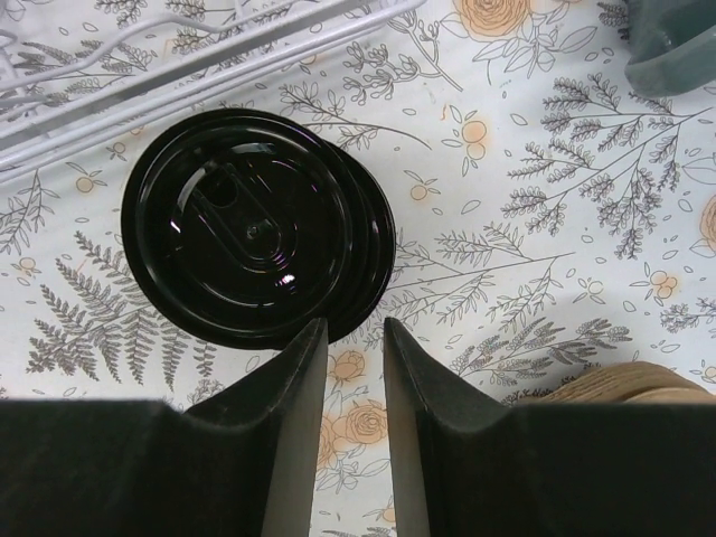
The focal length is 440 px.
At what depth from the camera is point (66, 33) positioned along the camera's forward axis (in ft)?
0.704

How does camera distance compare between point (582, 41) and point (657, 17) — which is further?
point (582, 41)

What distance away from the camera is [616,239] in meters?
0.244

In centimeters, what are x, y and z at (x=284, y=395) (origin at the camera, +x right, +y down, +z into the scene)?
(-1.4, 2.3, 8.2)

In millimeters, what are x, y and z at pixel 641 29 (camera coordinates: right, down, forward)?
(129, -111, 197)

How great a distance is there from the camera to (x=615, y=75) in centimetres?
22.5

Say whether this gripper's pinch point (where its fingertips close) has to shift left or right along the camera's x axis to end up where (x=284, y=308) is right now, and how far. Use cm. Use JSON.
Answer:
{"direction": "left", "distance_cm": 2.8}

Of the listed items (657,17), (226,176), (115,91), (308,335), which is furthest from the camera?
(115,91)

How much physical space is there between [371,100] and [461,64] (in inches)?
1.92

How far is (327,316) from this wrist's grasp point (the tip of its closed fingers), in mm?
31

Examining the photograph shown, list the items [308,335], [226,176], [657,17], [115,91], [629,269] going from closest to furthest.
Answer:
[308,335] < [226,176] < [657,17] < [115,91] < [629,269]

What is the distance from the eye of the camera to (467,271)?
24.6cm

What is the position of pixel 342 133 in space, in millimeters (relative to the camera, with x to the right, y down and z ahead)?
(-8, -73, 228)

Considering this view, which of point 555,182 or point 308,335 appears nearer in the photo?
point 308,335

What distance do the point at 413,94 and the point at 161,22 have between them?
0.426 feet

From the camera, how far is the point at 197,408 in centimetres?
7.6

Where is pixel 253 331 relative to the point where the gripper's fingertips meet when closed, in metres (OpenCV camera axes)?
(-0.040, 0.004, 0.024)

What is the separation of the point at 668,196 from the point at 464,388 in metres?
0.224

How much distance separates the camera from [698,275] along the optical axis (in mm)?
250

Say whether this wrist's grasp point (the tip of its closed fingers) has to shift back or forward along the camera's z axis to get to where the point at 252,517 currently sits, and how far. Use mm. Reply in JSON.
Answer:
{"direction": "back", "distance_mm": 89}

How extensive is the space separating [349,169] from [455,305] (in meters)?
0.118

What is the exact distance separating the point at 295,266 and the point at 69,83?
6.25 inches

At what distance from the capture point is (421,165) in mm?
233

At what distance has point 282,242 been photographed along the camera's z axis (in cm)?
17.4

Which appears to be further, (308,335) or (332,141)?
(332,141)

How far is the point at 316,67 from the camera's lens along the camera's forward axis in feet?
0.727

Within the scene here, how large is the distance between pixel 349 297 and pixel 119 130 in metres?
0.154
